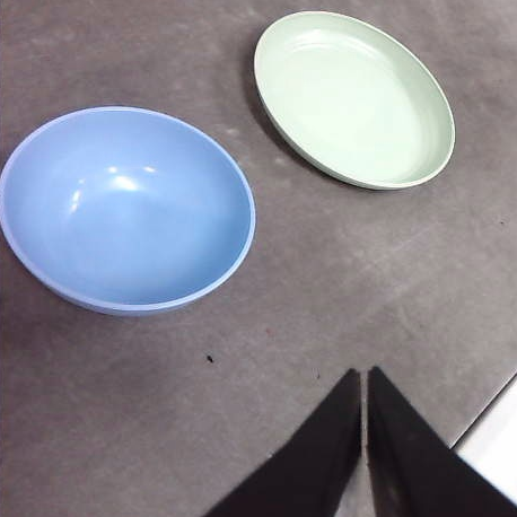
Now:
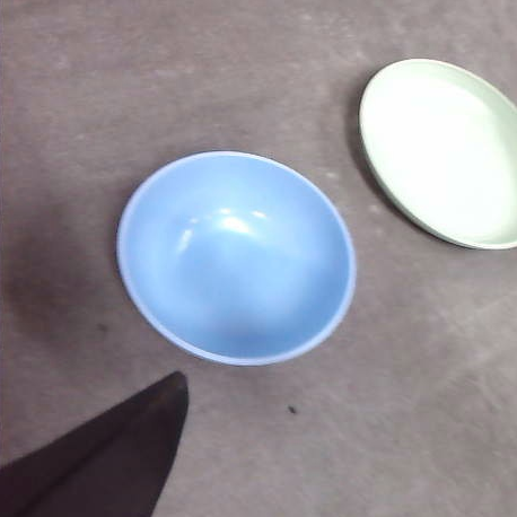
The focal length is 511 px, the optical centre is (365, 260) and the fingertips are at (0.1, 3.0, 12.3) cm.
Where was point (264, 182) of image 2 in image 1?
[150, 135]
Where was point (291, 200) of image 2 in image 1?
[182, 151]
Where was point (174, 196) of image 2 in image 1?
[55, 157]
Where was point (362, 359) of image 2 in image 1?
[280, 304]
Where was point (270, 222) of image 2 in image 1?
[162, 177]
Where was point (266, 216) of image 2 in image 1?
[157, 170]
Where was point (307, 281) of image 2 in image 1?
[206, 231]
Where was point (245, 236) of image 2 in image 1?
[138, 194]
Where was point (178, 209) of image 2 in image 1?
[61, 171]
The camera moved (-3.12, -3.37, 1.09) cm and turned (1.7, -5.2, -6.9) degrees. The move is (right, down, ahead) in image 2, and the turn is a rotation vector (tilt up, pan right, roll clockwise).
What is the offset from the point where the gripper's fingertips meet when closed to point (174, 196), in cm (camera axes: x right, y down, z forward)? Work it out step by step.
Match in image 1: (55, 157)
Lens distortion: small
Without the rotation = (55, 157) rotated by (-1.7, 5.2, 6.9) degrees = (130, 145)
Disparity in y = 145 − 196 = -51 px
Pixels from centre = 145 − 260 = -115 px
Depth = (focal length × move down − pixels from centre × move ahead) / disparity = (511 × (-3.37) − (-115) × 1.09) / (-51) = (-1722.07 − (-125.35)) / (-51) = -1596.72 / (-51) = 31.3 cm
Right of the camera = (x − centre x) × depth / focal length = (174 − 365) × 31.3 / 511 = -11.7 cm
Down from the camera = (y − centre y) × depth / focal length = (196 − 260) × 31.3 / 511 = -3.9 cm
From the fingertips = (right, down, depth) − fingertips = (-11.7, -3.9, 31.3) − (0.1, 3.0, 12.3) = (-11.8, -6.9, 19.0) cm
Between the fingers? no
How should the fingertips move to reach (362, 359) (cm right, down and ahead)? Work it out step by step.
Match in image 1: (280, 304)
Lens distortion: small
Without the rotation = (280, 304) rotated by (-1.7, 5.2, 6.9) degrees = (321, 311)
Disparity in y = 311 − 359 = -48 px
Pixels from centre = 311 − 260 = 51 px
Depth = (focal length × move down − pixels from centre × move ahead) / disparity = (511 × (-3.37) − 51 × 1.09) / (-48) = (-1722.07 − 55.59) / (-48) = -1777.66 / (-48) = 37.0 cm
Right of the camera = (x − centre x) × depth / focal length = (362 − 365) × 37.0 / 511 = -0.2 cm
Down from the camera = (y − centre y) × depth / focal length = (359 − 260) × 37.0 / 511 = 7.2 cm
From the fingertips = (right, down, depth) − fingertips = (-0.2, 7.2, 37.0) − (0.1, 3.0, 12.3) = (-0.3, 4.2, 24.7) cm
Between the fingers? no
